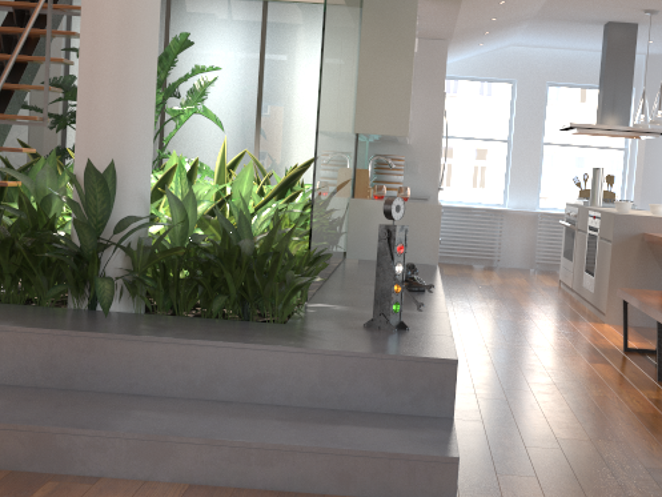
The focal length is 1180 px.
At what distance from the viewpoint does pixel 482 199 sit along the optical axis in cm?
1370

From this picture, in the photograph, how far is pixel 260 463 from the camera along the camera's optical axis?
3.76 meters

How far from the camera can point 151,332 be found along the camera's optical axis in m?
4.48

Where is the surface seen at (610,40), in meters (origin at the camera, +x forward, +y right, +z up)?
(10.79, 2.57, 1.91)

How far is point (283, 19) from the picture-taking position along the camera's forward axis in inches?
363

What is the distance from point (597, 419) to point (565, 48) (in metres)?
8.72

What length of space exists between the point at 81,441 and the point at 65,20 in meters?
6.16

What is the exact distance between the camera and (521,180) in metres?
13.6

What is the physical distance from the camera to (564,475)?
4177mm

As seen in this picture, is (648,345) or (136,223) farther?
(648,345)

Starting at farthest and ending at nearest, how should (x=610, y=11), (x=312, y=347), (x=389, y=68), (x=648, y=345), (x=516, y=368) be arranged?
(x=610, y=11) → (x=389, y=68) → (x=648, y=345) → (x=516, y=368) → (x=312, y=347)

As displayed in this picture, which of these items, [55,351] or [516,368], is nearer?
[55,351]

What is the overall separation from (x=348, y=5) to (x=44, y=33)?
1781 mm

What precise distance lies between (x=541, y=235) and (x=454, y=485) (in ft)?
33.2

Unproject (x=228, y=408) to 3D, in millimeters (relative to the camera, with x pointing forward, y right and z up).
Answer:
(4243, -367, -573)

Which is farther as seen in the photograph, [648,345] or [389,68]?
[389,68]

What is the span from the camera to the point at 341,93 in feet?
23.3

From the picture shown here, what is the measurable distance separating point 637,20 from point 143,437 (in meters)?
8.04

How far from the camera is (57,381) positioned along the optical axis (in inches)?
173

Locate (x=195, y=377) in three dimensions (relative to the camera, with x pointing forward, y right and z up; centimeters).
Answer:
(437, -50, -48)

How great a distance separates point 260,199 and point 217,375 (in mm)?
2332

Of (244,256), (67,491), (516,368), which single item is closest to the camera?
(67,491)

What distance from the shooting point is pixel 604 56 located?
10.9 m
